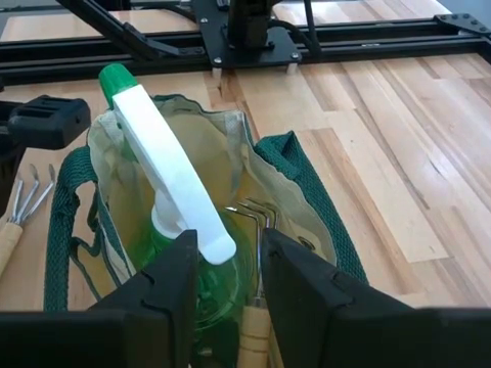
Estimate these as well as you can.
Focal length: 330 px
- What is the depth gap between the gripper fingertips and the spray bottle at (181, 221), along the approach direction only? [mm]
- 25 millimeters from the fingertips.
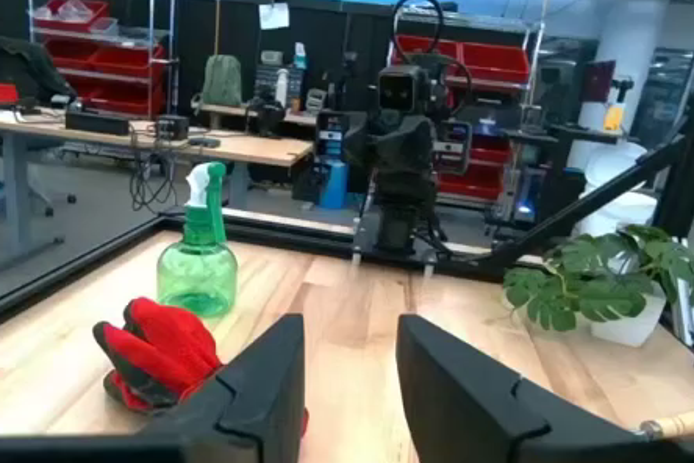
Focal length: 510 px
- What is the depth gap between the gripper fingertips and the glove, along the approach direction only? [mm]
- 218 millimeters from the fingertips.
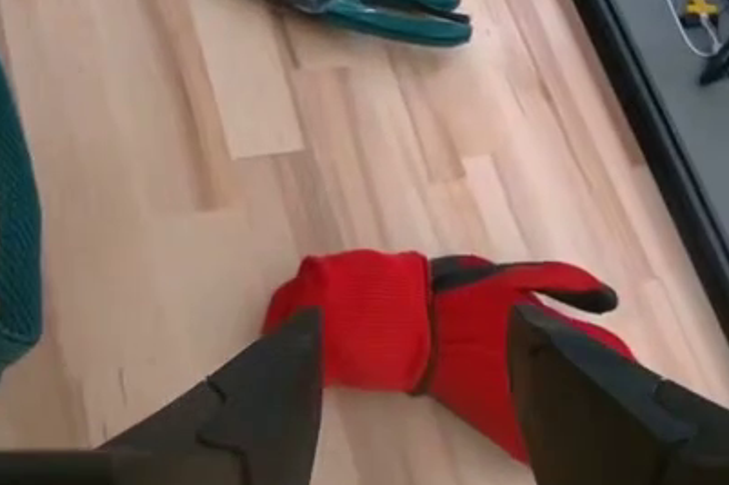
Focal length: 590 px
- What is the depth gap between the gripper fingertips and the glove at (433, 344), along the approach direction only? [mm]
- 136 millimeters from the fingertips.
